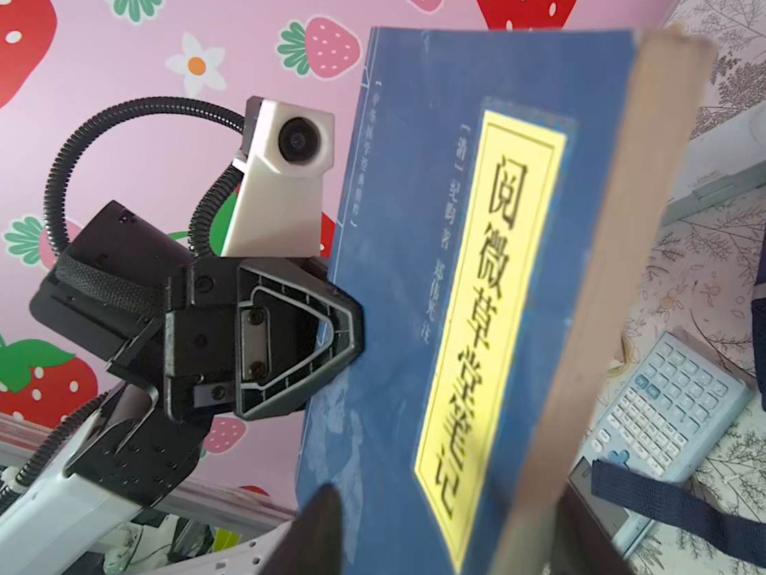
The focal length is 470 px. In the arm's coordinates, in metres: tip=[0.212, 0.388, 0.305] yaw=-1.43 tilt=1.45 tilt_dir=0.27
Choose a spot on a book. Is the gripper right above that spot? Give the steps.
Book: pixel (435, 243)
Where the gripper would land: below the image
Error right in the image ≈ 0.019 m
Error up in the image ≈ 0.050 m
Image right, in the arm's axes = (cos(yaw), sin(yaw)) = (cos(-1.43), sin(-1.43)) = (0.140, -0.990)
Image up, in the arm's axes = (-sin(yaw), cos(yaw)) = (0.990, 0.140)
Move = error right · image right + error up · image up = 0.019 · (0.140, -0.990) + 0.050 · (0.990, 0.140) = (0.052, -0.012) m
Goal = tip + move = (0.212, 0.388) + (0.052, -0.012) = (0.264, 0.376) m
Length of the move = √(0.052² + (-0.012)²) = 0.053 m
Lined up (within 0.02 m)? 0.053 ≥ 0.02, so no
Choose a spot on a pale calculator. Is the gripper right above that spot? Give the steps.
Pale calculator: pixel (668, 409)
Where the gripper would land: below the image
Error right in the image ≈ -0.036 m
Error up in the image ≈ 0.169 m
Image right, in the arm's axes = (cos(yaw), sin(yaw)) = (cos(-1.43), sin(-1.43)) = (0.140, -0.990)
Image up, in the arm's axes = (-sin(yaw), cos(yaw)) = (0.990, 0.140)
Move = error right · image right + error up · image up = -0.036 · (0.140, -0.990) + 0.169 · (0.990, 0.140) = (0.162, 0.059) m
Goal = tip + move = (0.212, 0.388) + (0.162, 0.059) = (0.374, 0.447) m
Length of the move = √(0.162² + 0.059²) = 0.172 m
Lined up (within 0.02 m)? 0.172 ≥ 0.02, so no
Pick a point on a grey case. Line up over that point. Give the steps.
Grey case: pixel (751, 142)
Where the gripper would land: below the image
Error right in the image ≈ 0.126 m
Error up in the image ≈ 0.321 m
Image right, in the arm's axes = (cos(yaw), sin(yaw)) = (cos(-1.43), sin(-1.43)) = (0.140, -0.990)
Image up, in the arm's axes = (-sin(yaw), cos(yaw)) = (0.990, 0.140)
Move = error right · image right + error up · image up = 0.126 · (0.140, -0.990) + 0.321 · (0.990, 0.140) = (0.335, -0.080) m
Goal = tip + move = (0.212, 0.388) + (0.335, -0.080) = (0.547, 0.308) m
Length of the move = √(0.335² + (-0.080)²) = 0.344 m
Lined up before the move (within 0.02 m)? 0.344 ≥ 0.02, so no
